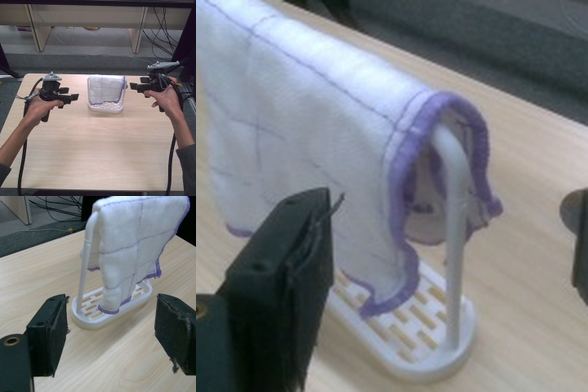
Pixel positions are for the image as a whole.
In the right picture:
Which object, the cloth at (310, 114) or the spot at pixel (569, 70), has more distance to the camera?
The spot at pixel (569, 70) is the farther one.
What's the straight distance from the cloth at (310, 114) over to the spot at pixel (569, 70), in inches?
Around 55.8 inches.
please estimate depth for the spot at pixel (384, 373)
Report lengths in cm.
29.9 centimetres from the camera.
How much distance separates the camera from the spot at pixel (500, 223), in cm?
35.7 centimetres from the camera.
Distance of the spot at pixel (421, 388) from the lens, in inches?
The spot at pixel (421, 388) sits about 11.4 inches away.
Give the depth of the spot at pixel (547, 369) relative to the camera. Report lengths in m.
Somewhere near 0.290 metres.
